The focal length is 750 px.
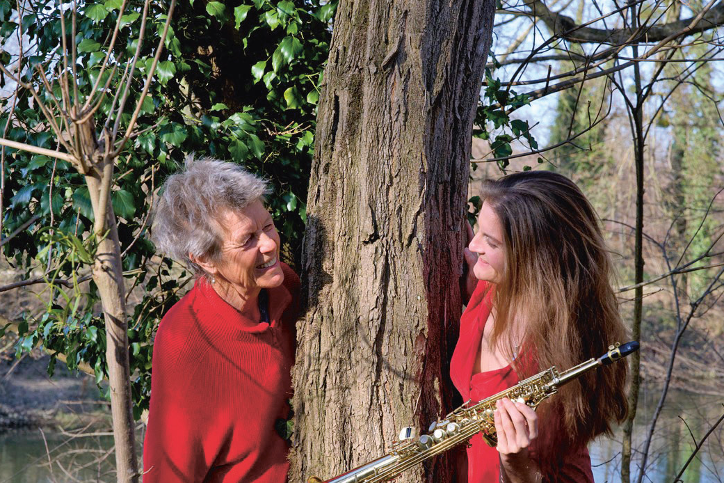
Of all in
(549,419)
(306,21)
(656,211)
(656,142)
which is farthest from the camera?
(656,142)

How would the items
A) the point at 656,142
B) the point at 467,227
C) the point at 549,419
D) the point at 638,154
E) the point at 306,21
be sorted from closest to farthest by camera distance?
the point at 549,419 < the point at 467,227 < the point at 306,21 < the point at 638,154 < the point at 656,142

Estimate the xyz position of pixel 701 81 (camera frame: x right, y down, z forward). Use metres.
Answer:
(9.12, -4.29, 19.90)

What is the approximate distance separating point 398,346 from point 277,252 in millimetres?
504

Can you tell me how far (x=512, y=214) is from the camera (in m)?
2.22

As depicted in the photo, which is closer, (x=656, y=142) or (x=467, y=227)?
(x=467, y=227)

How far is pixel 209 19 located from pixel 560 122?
20.2 metres

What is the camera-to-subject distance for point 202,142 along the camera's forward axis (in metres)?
2.98

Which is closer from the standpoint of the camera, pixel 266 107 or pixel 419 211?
pixel 419 211

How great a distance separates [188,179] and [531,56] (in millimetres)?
2153

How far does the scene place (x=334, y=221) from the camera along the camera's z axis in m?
2.31

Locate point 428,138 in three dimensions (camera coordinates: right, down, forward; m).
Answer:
(0.20, -0.31, 2.26)

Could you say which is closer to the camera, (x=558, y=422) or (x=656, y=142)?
(x=558, y=422)

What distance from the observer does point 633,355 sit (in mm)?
3607

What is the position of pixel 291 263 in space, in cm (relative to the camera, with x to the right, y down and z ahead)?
(-30, 10, 324)

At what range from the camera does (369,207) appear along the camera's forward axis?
2240 millimetres

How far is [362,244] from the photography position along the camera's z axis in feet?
7.38

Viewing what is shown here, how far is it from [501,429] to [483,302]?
479mm

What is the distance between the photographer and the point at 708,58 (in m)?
3.80

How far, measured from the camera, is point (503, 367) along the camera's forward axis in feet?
7.46

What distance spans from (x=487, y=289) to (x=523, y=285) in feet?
0.56

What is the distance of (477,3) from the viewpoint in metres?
2.30

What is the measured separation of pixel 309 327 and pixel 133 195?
1118 mm
